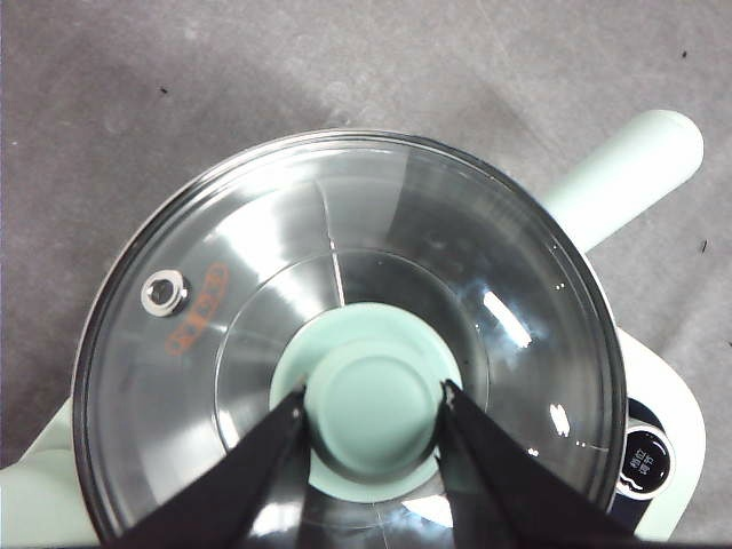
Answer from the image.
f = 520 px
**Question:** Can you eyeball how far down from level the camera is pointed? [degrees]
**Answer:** Roughly 82°

